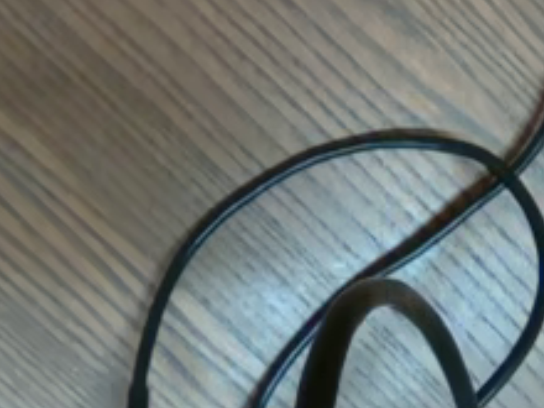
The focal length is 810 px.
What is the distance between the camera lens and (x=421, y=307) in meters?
0.286

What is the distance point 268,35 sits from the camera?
0.281 metres

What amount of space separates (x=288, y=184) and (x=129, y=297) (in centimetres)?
6.8

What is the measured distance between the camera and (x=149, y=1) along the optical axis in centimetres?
27.7

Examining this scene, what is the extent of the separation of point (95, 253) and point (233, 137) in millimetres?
62

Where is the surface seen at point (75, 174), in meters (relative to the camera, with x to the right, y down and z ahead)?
(-0.066, -0.009, 0.278)

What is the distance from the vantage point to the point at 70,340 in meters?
0.282

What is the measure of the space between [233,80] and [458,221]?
3.68 inches

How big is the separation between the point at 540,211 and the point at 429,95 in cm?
6.0

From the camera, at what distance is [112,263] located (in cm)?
28.1

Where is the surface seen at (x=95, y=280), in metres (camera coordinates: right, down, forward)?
(-0.061, 0.027, 0.281)

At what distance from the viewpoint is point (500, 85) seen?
28.9cm

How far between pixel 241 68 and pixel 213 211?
49 millimetres

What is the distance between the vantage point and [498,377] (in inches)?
11.64

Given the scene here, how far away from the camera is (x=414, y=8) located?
28.4cm

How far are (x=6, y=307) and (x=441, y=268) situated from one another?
0.507ft

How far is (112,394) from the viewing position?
0.284m

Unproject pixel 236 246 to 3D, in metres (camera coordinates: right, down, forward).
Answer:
(-0.012, 0.015, 0.284)
